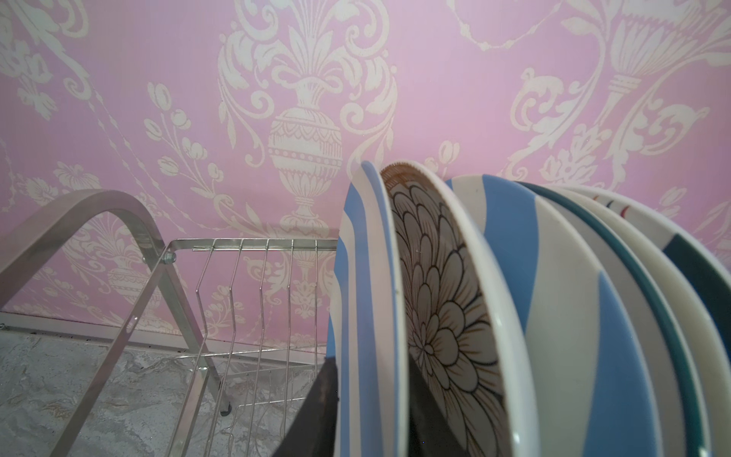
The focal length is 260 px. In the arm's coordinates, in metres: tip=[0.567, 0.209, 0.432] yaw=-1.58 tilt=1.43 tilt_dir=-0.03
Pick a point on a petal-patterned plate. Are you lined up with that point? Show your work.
Petal-patterned plate: at (439, 285)
Going straight down, the gripper lands at: (364, 369)
Gap right in the picture ~ 0.036 m
Gap up in the picture ~ 0.035 m
Picture right, in the arm's axes = (cos(yaw), sin(yaw)) = (cos(-1.58), sin(-1.58)) = (-0.009, -1.000)
Picture up, in the arm's axes = (-sin(yaw), cos(yaw)) = (1.000, -0.009)
Move = gap right * picture right + gap up * picture up = 0.036 * (-0.009, -1.000) + 0.035 * (1.000, -0.009) = (0.035, -0.036) m
New position = tip + move = (0.567, 0.209) + (0.035, -0.036) = (0.602, 0.173) m
Length of the move = sqrt(0.035**2 + (-0.036)**2) = 0.050 m
Lined up (within 0.02 m)? 0.050 >= 0.02, so no
